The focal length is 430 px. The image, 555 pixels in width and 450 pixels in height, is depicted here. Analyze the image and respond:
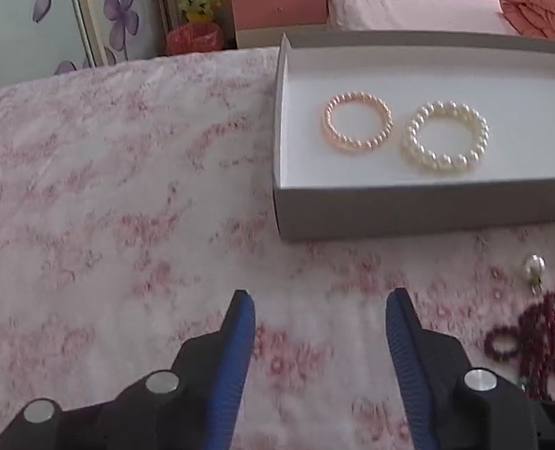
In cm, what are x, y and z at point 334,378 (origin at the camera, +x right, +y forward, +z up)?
(2.2, 16.1, -6.2)

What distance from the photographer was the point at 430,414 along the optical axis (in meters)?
0.071

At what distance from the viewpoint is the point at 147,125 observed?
1.043 feet

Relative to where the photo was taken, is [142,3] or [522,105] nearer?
[522,105]

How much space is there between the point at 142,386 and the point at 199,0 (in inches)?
83.82

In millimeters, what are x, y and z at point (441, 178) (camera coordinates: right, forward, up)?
(97, 237, 27)

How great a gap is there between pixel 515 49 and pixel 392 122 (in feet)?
0.570

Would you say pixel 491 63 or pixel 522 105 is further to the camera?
pixel 491 63

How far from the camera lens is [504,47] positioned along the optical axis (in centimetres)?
32.8

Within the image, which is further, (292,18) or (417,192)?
(292,18)

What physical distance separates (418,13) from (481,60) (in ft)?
3.893

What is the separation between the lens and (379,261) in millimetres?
201

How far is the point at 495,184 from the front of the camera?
7.14 inches

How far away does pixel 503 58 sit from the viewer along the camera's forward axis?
13.07 inches

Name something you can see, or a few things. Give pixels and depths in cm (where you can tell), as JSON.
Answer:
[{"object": "pink pearl bracelet", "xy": [356, 127]}, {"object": "grey tray", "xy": [461, 217], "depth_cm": 20.0}, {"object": "white pearl bracelet", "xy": [447, 137]}, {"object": "dark red bead strand", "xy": [547, 355]}]

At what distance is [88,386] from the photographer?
165mm

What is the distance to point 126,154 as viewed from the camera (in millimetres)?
291

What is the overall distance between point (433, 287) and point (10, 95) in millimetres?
494
